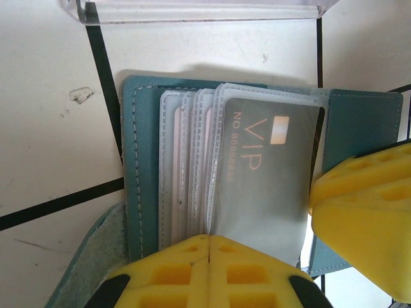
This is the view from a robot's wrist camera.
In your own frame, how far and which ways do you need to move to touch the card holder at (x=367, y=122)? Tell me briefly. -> Go 8.7cm to the right, 2.7cm up and 6.3cm forward.
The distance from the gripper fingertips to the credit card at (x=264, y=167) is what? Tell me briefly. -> Around 3.8cm to the credit card at (x=264, y=167).
